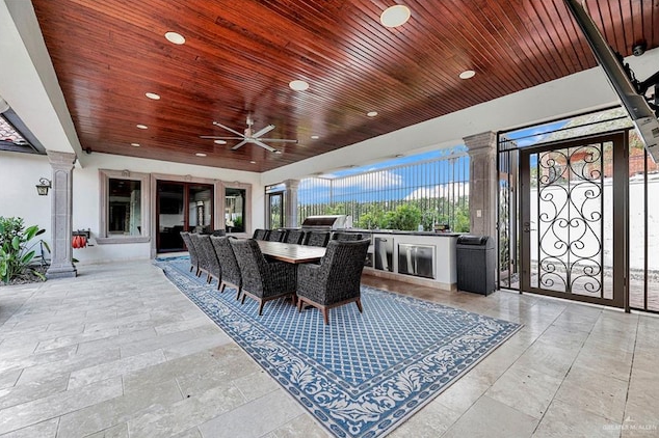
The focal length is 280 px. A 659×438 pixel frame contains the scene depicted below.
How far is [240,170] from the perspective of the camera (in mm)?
9492

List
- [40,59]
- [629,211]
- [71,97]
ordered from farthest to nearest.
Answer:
[71,97] → [629,211] → [40,59]

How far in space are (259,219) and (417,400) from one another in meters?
8.91

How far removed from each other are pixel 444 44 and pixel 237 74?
227 centimetres

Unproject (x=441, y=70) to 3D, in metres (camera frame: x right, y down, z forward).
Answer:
(1.29, -1.72, 3.21)

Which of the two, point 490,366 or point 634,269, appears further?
point 634,269

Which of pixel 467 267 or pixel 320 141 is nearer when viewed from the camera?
pixel 467 267

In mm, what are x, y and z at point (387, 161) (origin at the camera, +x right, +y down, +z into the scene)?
(1281, -1277, 6150)

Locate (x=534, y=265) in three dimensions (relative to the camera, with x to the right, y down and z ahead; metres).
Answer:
(2.98, 0.67, 4.02)

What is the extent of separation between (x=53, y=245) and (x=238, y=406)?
6012mm

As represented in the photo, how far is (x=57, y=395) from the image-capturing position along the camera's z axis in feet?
5.80

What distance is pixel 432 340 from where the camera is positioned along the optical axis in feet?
8.22

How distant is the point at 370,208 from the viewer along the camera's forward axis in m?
7.50

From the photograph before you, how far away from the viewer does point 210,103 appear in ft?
13.3

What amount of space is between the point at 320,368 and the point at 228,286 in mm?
2713

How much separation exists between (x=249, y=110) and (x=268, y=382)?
12.7ft

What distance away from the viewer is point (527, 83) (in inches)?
140

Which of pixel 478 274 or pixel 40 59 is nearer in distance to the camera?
pixel 40 59

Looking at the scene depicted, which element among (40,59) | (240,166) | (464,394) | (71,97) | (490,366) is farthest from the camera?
(240,166)

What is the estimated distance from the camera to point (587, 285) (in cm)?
364

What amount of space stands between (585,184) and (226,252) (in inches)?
189

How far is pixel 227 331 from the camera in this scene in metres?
2.75

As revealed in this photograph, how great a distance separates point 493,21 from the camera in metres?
2.44
